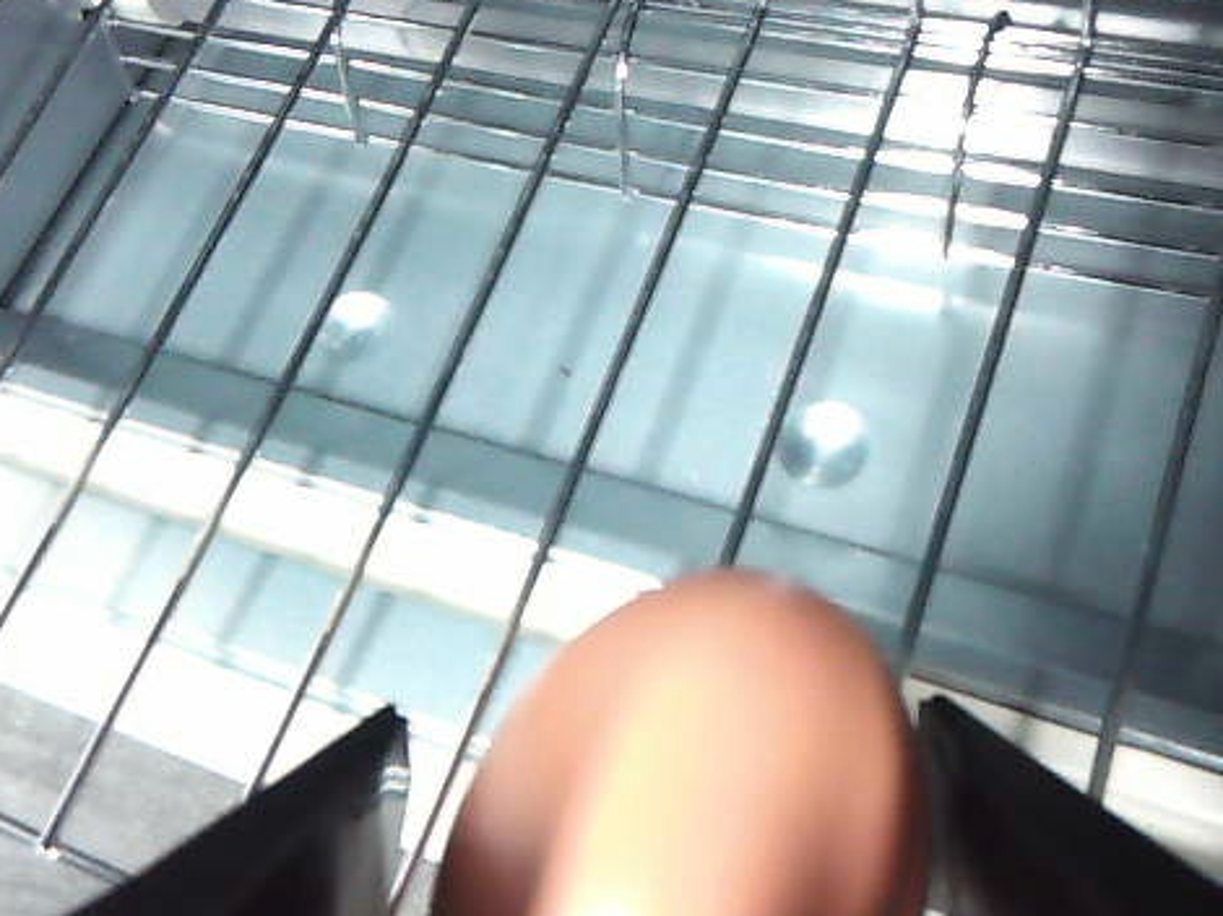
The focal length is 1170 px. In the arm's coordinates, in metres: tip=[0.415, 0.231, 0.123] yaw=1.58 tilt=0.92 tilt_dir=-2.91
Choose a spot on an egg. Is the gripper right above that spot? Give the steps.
Egg: at (683, 836)
Spot straight below the gripper: (670, 738)
Gap right in the image ≈ 0.005 m
Gap up in the image ≈ -0.013 m
Image right, in the arm's axes = (cos(yaw), sin(yaw)) = (cos(1.58), sin(1.58)) = (-0.009, 1.000)
Image up, in the arm's axes = (-sin(yaw), cos(yaw)) = (-1.000, -0.009)
Move = gap right × image right + gap up × image up = 0.005 × (-0.009, 1.000) + (-0.013) × (-1.000, -0.009) = (0.013, 0.005) m
Target = tip + move = (0.415, 0.231) + (0.013, 0.005) = (0.428, 0.236) m
Distance to move = √(0.013² + 0.005²) = 0.014 m
Lined up (within 0.02 m)? 0.014 < 0.02, so yes
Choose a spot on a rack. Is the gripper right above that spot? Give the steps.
Rack: at (633, 331)
Spot straight below the gripper: (670, 738)
Gap right in the image ≈ -0.022 m
Gap up in the image ≈ 0.094 m
Image right, in the arm's axes = (cos(yaw), sin(yaw)) = (cos(1.58), sin(1.58)) = (-0.009, 1.000)
Image up, in the arm's axes = (-sin(yaw), cos(yaw)) = (-1.000, -0.009)
Move = gap right × image right + gap up × image up = -0.022 × (-0.009, 1.000) + 0.094 × (-1.000, -0.009) = (-0.094, -0.023) m
Target = tip + move = (0.415, 0.231) + (-0.094, -0.023) = (0.321, 0.208) m
Distance to move = √((-0.094)² + (-0.023)²) = 0.097 m
Lined up (within 0.02 m)? 0.097 ≥ 0.02, so no
